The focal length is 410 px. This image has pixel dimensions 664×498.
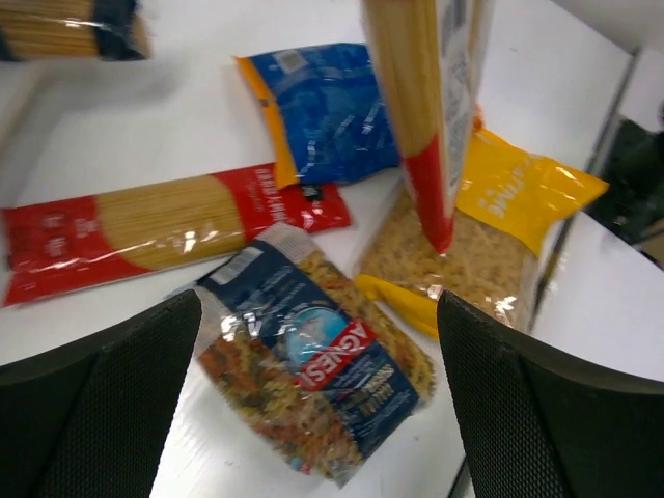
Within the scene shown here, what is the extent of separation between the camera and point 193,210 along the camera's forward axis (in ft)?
1.165

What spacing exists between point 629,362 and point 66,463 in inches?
20.31

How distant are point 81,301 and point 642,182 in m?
0.628

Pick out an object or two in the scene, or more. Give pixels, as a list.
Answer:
- clear bag [311,363]

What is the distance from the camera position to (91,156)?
0.376 metres

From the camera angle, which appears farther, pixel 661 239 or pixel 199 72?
pixel 661 239

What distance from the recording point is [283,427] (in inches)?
11.66

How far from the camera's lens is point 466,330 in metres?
0.119

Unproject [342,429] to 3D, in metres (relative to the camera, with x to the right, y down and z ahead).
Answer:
(0.008, 0.126, 0.291)

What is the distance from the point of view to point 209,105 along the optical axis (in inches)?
16.79

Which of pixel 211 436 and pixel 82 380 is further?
pixel 211 436

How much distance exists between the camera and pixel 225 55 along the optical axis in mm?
456

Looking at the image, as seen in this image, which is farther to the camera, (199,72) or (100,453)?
(199,72)

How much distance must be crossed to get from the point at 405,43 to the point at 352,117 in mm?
240

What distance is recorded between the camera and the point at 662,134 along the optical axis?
1.580 feet

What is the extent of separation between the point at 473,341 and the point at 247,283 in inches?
8.85

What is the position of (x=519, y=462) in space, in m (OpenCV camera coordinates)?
(0.040, 0.044, 0.085)

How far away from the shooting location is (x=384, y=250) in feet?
1.240
